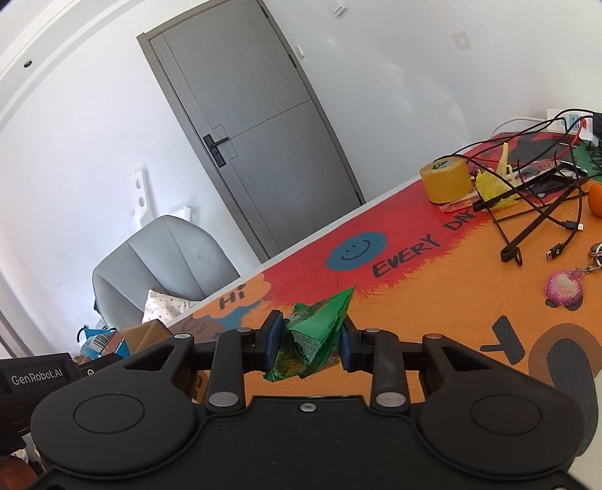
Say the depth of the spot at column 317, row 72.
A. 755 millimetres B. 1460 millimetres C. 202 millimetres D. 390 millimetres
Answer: B
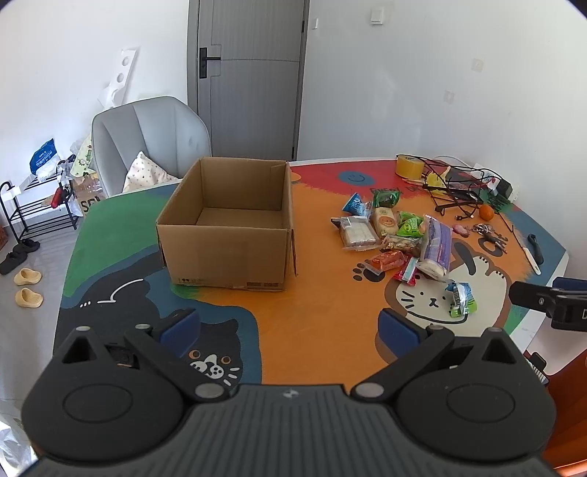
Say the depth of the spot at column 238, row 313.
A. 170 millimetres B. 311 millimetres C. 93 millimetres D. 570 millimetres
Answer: B
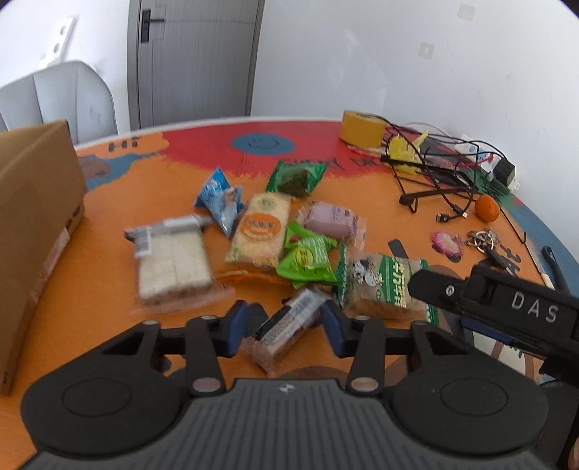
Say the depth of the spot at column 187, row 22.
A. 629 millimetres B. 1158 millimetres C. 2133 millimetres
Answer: B
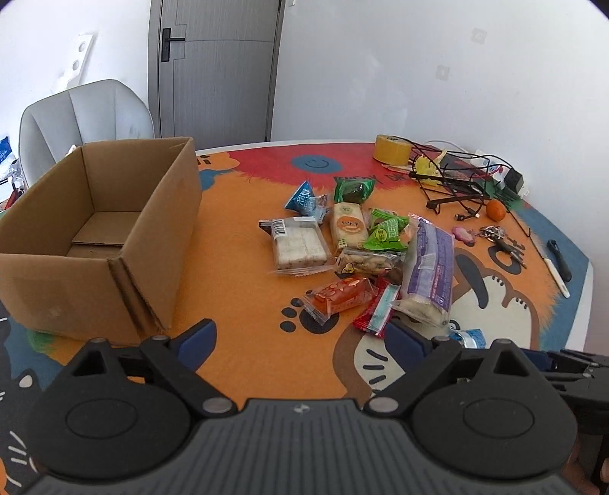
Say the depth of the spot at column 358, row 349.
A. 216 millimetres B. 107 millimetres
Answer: A
